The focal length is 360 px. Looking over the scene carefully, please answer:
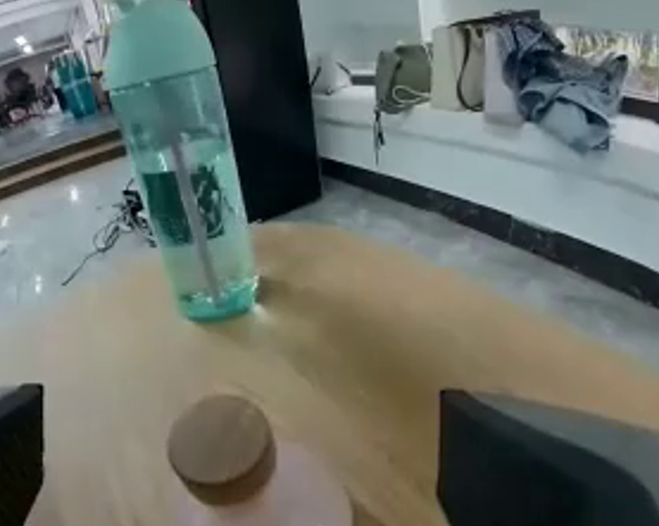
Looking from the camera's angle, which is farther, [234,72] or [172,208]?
[234,72]

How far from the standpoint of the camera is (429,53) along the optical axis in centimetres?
120.0

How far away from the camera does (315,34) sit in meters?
1.665

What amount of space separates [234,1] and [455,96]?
77.1cm

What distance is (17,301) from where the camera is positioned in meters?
1.050

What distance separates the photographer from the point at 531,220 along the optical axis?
107.1 cm

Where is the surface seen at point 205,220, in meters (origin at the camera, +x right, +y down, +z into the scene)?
(-0.085, -0.029, 0.237)

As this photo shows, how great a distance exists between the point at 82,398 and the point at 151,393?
2.21 inches

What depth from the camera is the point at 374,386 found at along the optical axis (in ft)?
0.745

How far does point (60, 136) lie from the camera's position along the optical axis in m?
2.917

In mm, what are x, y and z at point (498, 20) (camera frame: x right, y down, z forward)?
(474, -603, 815)

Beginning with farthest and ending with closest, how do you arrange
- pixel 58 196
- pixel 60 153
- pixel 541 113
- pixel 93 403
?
pixel 60 153
pixel 58 196
pixel 541 113
pixel 93 403

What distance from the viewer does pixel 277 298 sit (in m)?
0.307

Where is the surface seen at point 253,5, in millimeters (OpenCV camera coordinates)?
(-213, -860, 1006)

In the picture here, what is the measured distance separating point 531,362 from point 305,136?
4.218ft

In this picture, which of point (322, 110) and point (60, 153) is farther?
point (60, 153)

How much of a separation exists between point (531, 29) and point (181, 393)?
42.06 inches

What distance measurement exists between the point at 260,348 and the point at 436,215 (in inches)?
48.18

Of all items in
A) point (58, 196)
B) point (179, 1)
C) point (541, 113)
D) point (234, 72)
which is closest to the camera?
point (179, 1)

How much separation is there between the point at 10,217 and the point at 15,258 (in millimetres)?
768

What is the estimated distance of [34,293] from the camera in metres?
1.090

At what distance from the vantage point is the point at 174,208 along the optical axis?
0.226m

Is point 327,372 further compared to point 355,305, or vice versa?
point 355,305
